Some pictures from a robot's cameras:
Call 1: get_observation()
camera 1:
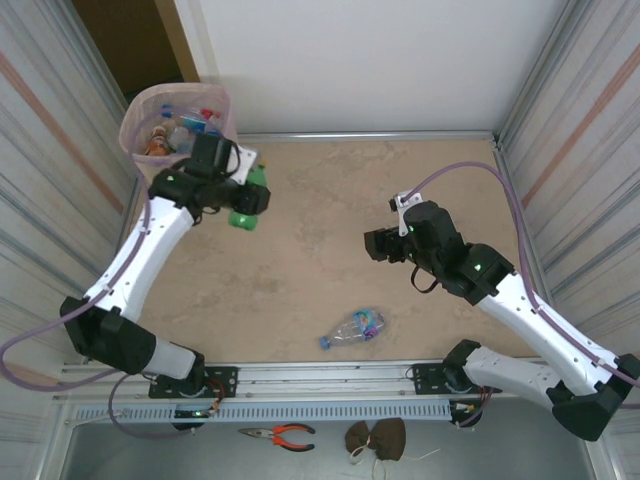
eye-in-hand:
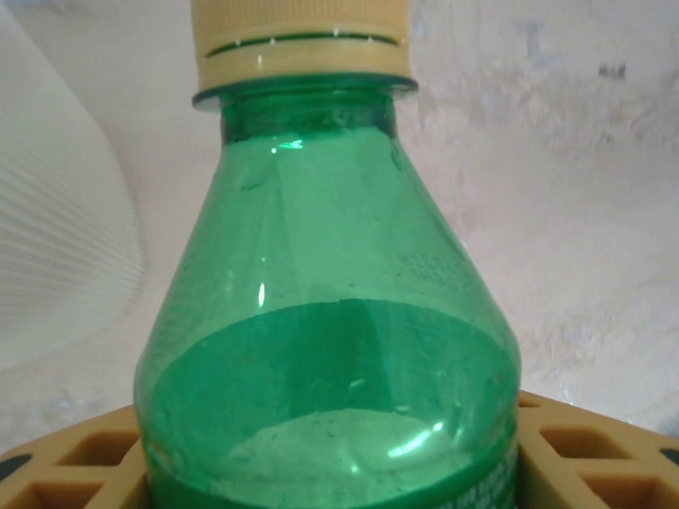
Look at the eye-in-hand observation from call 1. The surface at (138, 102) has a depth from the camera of 14.3 inches.
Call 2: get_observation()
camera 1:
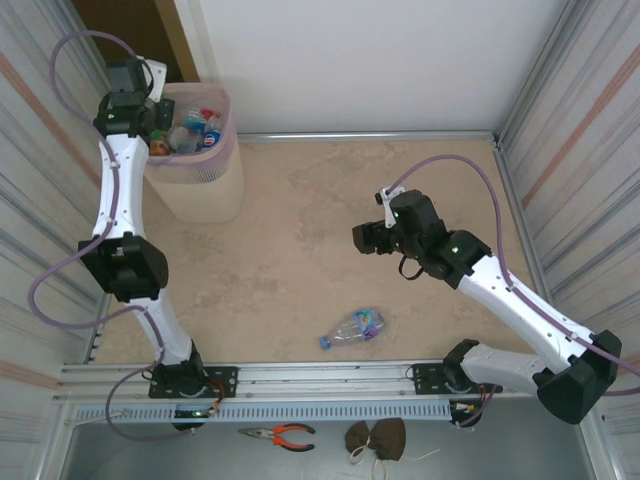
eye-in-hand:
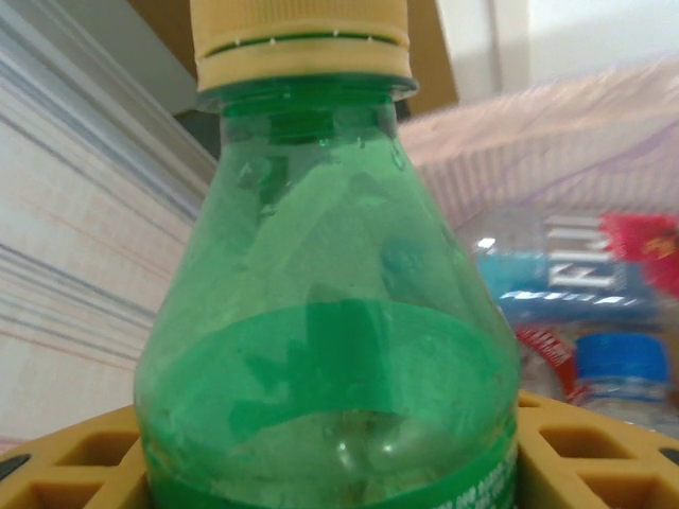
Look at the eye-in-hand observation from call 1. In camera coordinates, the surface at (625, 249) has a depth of 14.6 inches.
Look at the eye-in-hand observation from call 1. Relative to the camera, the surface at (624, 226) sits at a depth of 14.7 inches.
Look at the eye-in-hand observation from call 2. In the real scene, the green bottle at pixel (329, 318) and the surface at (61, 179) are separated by 11.9 inches, point to point.
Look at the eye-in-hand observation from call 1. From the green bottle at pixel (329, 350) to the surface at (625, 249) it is 16.1 inches.
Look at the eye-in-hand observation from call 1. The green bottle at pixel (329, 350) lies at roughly 2.2 inches from the camera.
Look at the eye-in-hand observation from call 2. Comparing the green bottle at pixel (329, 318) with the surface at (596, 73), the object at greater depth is the surface at (596, 73).
